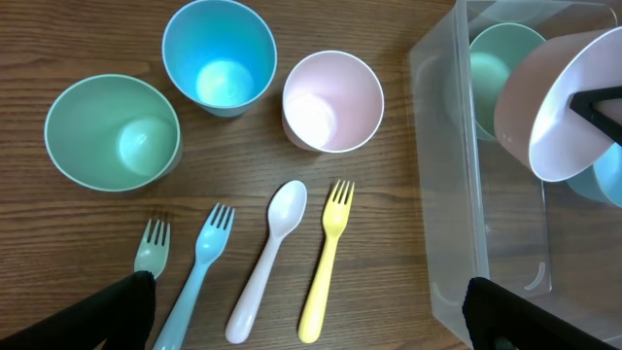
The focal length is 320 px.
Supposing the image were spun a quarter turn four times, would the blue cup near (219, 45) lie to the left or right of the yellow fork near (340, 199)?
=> Left
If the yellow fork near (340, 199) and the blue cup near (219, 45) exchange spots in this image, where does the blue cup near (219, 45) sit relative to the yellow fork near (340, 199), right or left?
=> Right
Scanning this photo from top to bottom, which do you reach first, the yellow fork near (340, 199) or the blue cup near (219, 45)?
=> The blue cup
